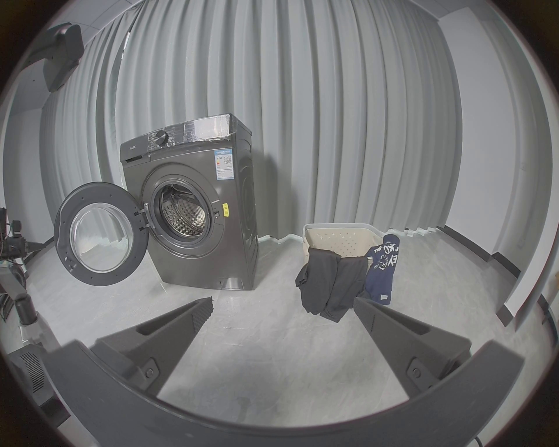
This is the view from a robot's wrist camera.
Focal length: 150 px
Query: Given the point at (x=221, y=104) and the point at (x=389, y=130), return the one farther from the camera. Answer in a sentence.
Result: Comparing the point at (x=389, y=130) and the point at (x=221, y=104), the more distant object is the point at (x=389, y=130).
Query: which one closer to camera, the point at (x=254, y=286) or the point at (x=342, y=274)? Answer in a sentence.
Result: When the point at (x=254, y=286) and the point at (x=342, y=274) are compared by distance to the camera, the closer is the point at (x=342, y=274).
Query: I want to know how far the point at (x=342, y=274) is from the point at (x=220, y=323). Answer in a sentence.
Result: The distance from the point at (x=342, y=274) to the point at (x=220, y=323) is 585 millimetres.
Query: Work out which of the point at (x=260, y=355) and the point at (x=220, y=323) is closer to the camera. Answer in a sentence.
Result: The nearer to the camera, of the point at (x=260, y=355) and the point at (x=220, y=323), is the point at (x=260, y=355).
